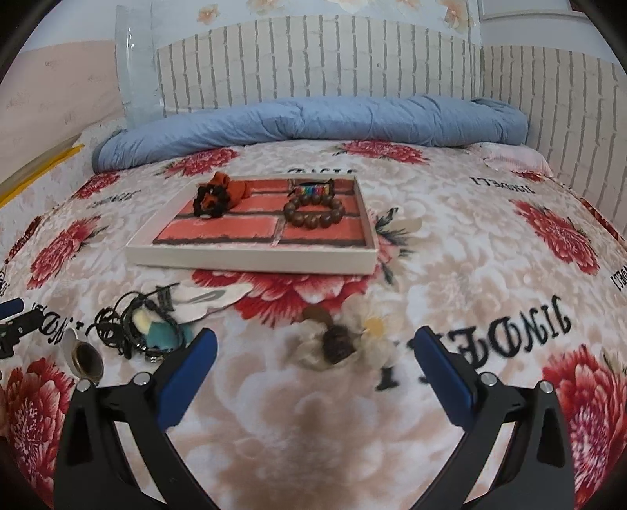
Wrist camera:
Depth check: is the spot at x=372, y=119 in front of the spot at x=207, y=356 from the camera's point of view? (yes/no) No.
What's the camera's distance to the spot at x=460, y=344 (inches)? Answer in a sentence. That's 7.4in.
What's the range from the camera to the spot at x=488, y=158 (inches)? Tell me briefly. Depth: 25.7in.
